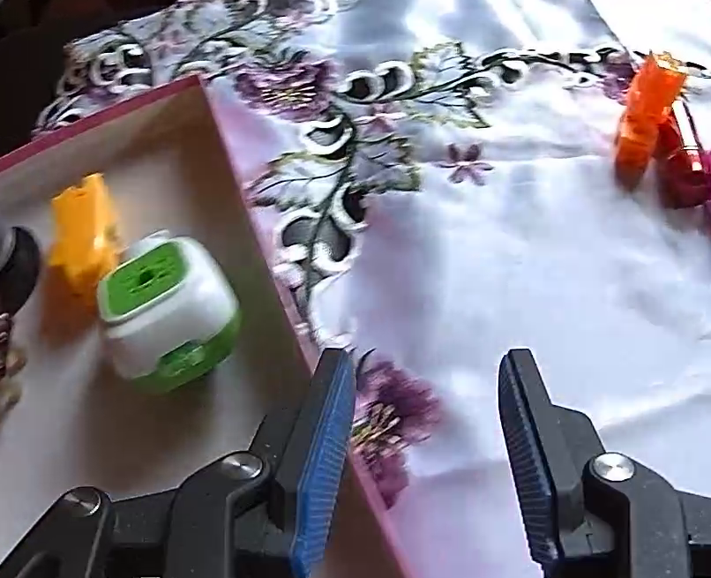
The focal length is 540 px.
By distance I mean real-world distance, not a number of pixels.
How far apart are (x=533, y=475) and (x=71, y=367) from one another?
21.5 cm

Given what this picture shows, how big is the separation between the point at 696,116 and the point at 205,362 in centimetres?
32.5

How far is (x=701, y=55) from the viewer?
329 millimetres

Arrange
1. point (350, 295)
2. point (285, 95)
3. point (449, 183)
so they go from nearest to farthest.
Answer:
point (350, 295), point (449, 183), point (285, 95)

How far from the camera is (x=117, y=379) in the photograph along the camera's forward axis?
22.1 centimetres

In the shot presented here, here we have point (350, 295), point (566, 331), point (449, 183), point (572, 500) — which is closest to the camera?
point (572, 500)

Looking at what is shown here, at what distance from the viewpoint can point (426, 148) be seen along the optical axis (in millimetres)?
275

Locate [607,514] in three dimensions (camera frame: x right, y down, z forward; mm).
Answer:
(37, 35, 71)

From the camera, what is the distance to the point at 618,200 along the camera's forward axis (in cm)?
25.7

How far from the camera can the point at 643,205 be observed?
25.5 cm

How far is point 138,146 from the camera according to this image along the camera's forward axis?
11.49 inches

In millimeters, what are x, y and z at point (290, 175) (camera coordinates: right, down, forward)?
(-34, -58, 276)

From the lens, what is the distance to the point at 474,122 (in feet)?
0.937

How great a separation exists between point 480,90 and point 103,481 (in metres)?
0.282

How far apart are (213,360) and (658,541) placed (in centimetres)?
16.1

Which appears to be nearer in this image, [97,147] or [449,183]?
[449,183]

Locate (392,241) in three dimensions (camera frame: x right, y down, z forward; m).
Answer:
(0.017, -0.022, 0.252)

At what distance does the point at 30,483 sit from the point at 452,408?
0.185 meters

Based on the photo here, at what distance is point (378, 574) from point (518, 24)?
355 millimetres

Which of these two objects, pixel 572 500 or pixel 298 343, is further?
pixel 298 343

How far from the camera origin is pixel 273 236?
25.6cm

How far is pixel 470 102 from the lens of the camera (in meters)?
0.294

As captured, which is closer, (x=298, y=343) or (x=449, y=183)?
(x=298, y=343)
